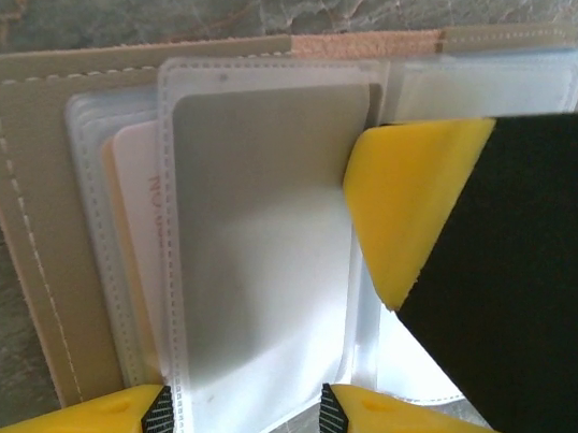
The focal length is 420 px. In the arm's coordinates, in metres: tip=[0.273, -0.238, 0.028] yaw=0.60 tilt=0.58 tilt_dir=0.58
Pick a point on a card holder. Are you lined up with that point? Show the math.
Card holder: at (18, 225)
Spot straight below the gripper: (214, 368)
Gap right in the image ≈ -0.033 m
Gap up in the image ≈ 0.046 m
Image right, in the arm's axes = (cos(yaw), sin(yaw)) = (cos(0.60), sin(0.60)) = (0.825, 0.565)
Image up, in the arm's axes = (-sin(yaw), cos(yaw)) = (-0.565, 0.825)
Move = gap right × image right + gap up × image up = -0.033 × (0.825, 0.565) + 0.046 × (-0.565, 0.825) = (-0.053, 0.019) m
Target = tip + move = (0.273, -0.238) + (-0.053, 0.019) = (0.220, -0.219) m
Length of the move = √((-0.053)² + 0.019²) = 0.056 m
Lined up (within 0.02 m)? 0.056 ≥ 0.02, so no
